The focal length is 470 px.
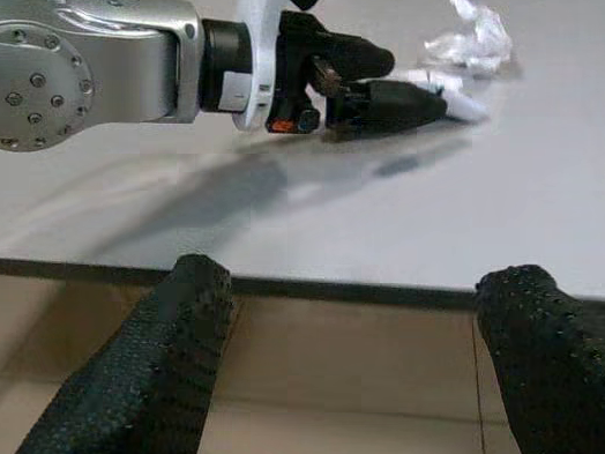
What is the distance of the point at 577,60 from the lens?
0.33 meters

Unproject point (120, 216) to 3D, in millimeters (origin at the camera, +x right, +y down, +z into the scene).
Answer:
(-107, -6, 280)

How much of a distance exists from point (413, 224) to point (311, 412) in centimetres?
71.4

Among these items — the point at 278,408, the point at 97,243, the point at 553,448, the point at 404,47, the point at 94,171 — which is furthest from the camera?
the point at 278,408

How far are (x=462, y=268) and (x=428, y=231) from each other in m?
0.03

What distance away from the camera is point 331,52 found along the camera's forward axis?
26.1cm

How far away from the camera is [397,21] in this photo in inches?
17.96

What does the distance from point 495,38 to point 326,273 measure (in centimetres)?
23.8

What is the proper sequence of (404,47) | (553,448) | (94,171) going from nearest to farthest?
(553,448)
(94,171)
(404,47)

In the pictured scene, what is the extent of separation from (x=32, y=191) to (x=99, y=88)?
0.14 metres

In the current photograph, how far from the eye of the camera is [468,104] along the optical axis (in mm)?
292

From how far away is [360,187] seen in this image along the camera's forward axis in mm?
264

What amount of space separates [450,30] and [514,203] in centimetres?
24.9

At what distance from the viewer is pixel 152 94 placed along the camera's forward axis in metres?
0.23

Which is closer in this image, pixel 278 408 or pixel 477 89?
pixel 477 89

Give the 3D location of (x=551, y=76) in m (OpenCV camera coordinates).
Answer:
(0.177, -0.106, 0.323)

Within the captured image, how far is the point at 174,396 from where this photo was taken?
6.8 cm

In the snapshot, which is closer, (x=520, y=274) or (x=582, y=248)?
(x=520, y=274)

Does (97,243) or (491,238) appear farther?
(97,243)

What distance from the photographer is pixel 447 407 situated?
2.697ft

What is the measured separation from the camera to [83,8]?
0.672ft

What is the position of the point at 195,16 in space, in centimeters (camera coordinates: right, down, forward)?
(-5.0, -10.0, 22.6)

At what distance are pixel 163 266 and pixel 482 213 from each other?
6.45 inches
